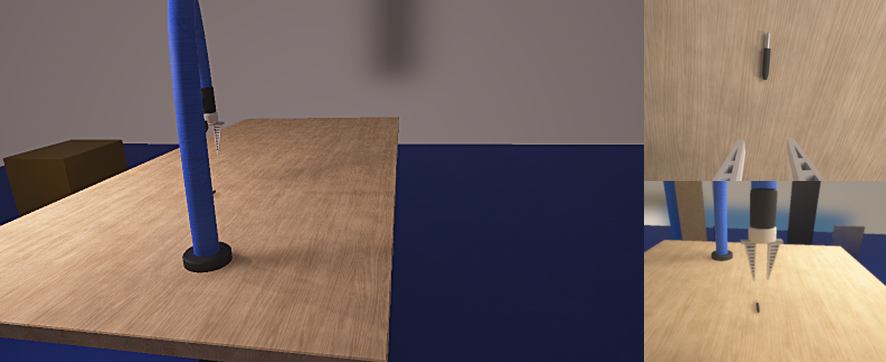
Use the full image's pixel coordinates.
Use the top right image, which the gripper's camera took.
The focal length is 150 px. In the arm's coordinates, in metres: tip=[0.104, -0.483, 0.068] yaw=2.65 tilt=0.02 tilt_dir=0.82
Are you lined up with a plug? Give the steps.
Plug: pixel (766, 58)
Going straight down, the gripper lands at: (764, 90)
Offset right in the picture ~ 0.004 m
Offset up in the picture ~ 0.043 m
Picture right, in the arm's axes = (cos(yaw), sin(yaw)) = (cos(2.65), sin(2.65)) = (-0.882, 0.472)
Picture up, in the arm's axes = (-sin(yaw), cos(yaw)) = (-0.472, -0.882)
Move = offset right * picture right + offset up * picture up = 0.004 * (-0.882, 0.472) + 0.043 * (-0.472, -0.882) = (-0.024, -0.036) m
Goal = tip + move = (0.104, -0.483) + (-0.024, -0.036) = (0.080, -0.519) m
Distance to move = sqrt((-0.024)**2 + (-0.036)**2) = 0.043 m
Lined up (within 0.02 m)? 0.043 >= 0.02, so no
